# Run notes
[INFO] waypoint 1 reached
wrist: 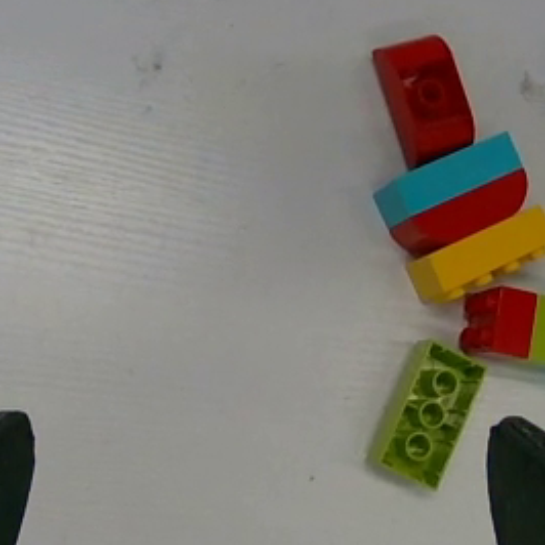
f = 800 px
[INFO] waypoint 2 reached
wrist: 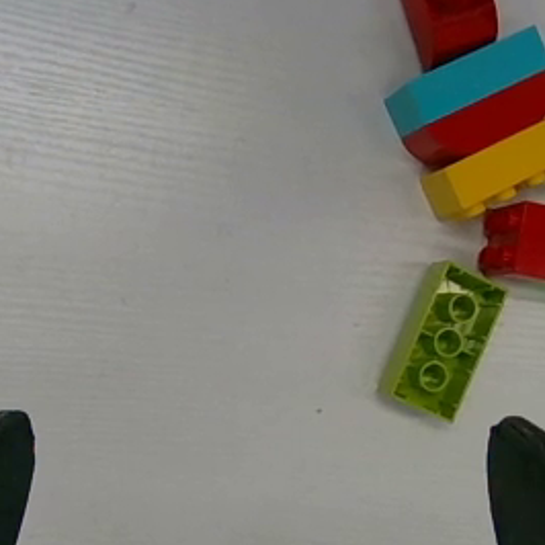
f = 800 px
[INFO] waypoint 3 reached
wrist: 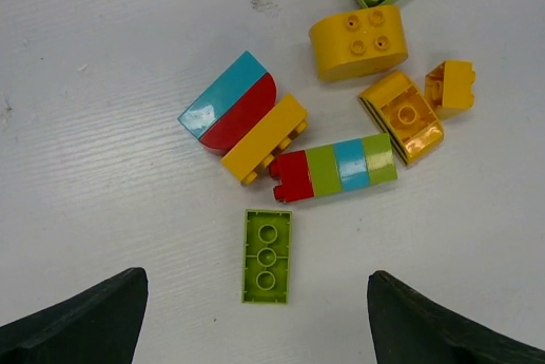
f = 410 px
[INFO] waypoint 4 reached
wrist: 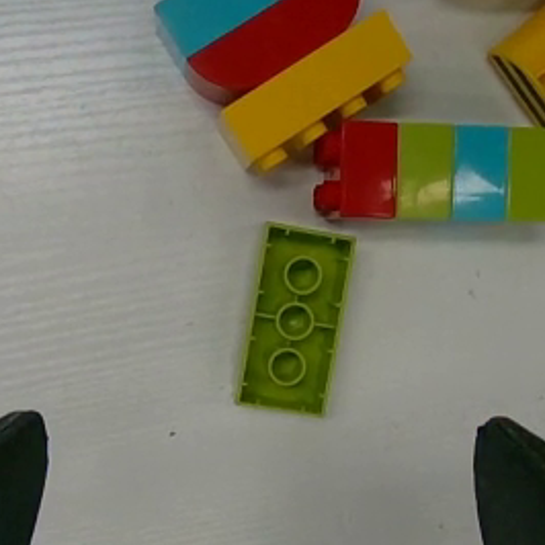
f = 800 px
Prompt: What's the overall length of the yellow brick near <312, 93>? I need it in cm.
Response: 6.5 centimetres

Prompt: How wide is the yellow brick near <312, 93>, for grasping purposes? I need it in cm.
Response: 2.1 centimetres

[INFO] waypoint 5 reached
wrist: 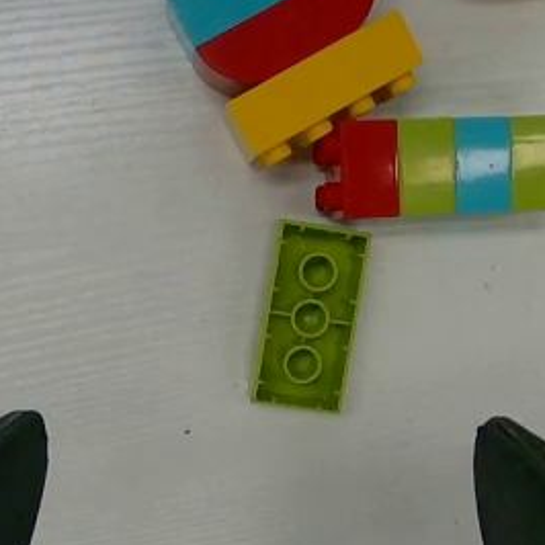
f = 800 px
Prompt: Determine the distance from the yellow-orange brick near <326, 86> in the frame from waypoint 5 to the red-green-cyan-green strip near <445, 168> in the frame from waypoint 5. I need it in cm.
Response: 4.7 centimetres

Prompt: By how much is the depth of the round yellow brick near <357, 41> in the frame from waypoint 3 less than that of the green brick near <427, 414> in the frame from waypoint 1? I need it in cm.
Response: 12.3 centimetres

